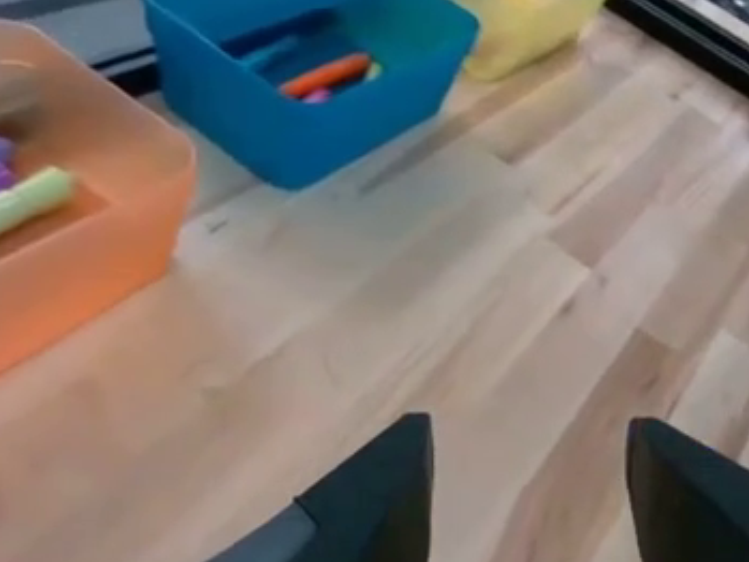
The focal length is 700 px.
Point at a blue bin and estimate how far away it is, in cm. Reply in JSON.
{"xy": [295, 140], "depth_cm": 37.5}
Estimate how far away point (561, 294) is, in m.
0.428
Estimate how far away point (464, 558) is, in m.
0.301
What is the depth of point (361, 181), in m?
0.433
